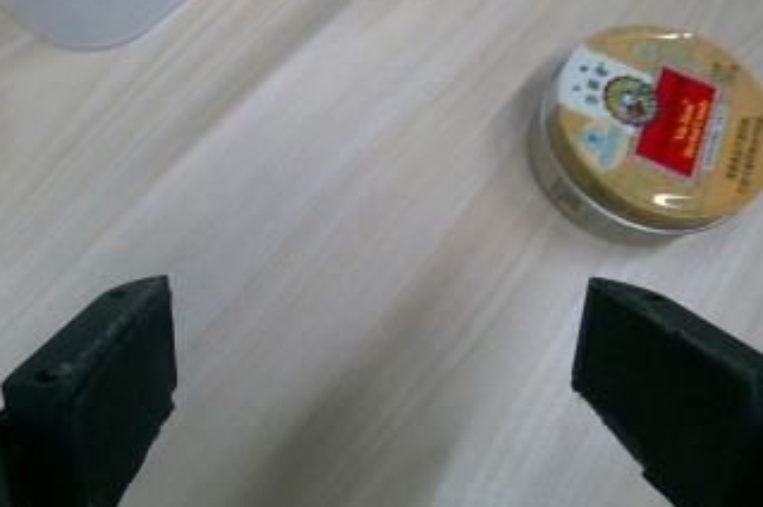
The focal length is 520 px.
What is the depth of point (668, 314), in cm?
7.9
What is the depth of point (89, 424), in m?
0.066
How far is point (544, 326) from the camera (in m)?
0.162
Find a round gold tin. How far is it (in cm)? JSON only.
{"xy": [656, 135], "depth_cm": 15.6}
